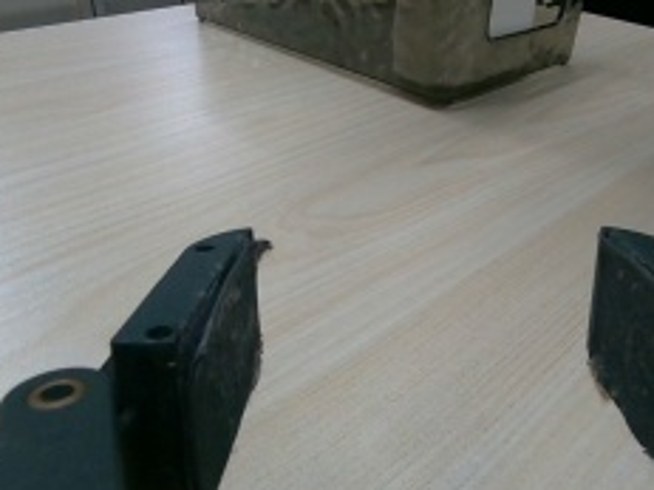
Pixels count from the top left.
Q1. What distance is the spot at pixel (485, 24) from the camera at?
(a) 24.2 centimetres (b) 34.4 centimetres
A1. b

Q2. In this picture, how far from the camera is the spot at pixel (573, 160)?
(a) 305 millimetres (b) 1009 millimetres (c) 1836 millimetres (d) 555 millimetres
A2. a

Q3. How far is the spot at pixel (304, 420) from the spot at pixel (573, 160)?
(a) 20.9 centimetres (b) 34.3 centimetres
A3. a

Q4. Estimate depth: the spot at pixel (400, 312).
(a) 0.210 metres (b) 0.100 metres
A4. a

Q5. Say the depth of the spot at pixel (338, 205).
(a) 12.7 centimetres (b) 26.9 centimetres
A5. b

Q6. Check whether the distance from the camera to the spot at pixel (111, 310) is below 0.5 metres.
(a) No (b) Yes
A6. b

